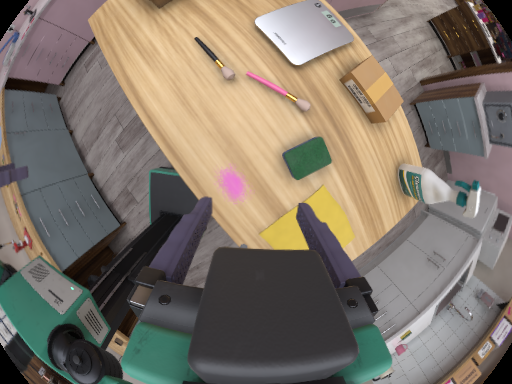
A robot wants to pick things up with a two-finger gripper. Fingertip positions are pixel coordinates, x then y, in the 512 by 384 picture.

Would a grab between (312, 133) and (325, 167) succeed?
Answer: Yes

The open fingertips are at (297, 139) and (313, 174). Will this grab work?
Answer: Yes

